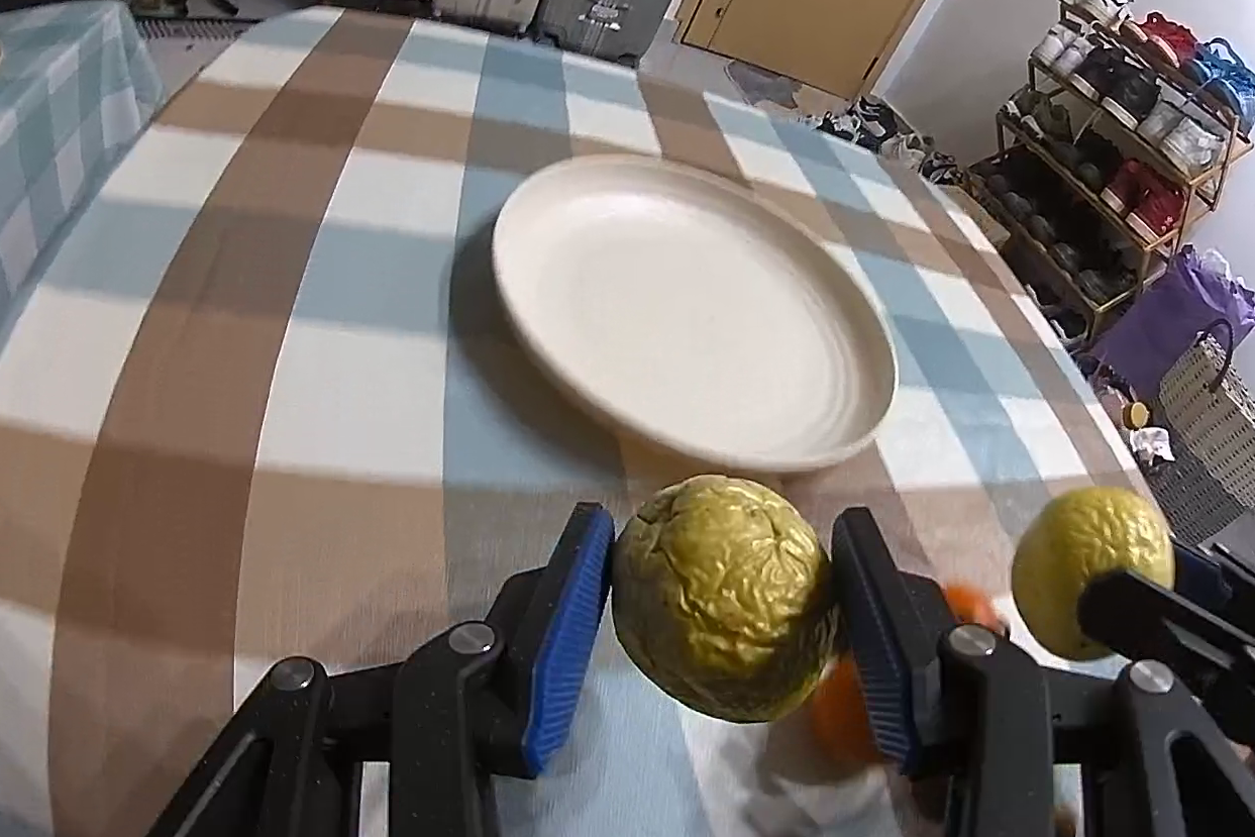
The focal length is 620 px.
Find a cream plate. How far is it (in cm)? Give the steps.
Position in the image: (673, 303)
Edge pixels: (503, 206), (879, 421)
Size in pixels = √((879 - 503)² + (421 - 206)²) = 433 px
True size ≈ 22.0 cm
Depth = focal length × true size / size in pixels = 620 × 22.0 / 433 = 31.5 cm
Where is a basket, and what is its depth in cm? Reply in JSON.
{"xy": [1234, 461], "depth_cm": 98.4}
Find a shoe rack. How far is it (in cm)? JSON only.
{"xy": [1200, 189], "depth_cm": 142.1}
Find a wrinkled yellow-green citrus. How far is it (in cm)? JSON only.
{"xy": [724, 603], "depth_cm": 9.6}
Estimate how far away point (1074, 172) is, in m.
1.700
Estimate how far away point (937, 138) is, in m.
2.726
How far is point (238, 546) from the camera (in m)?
0.154
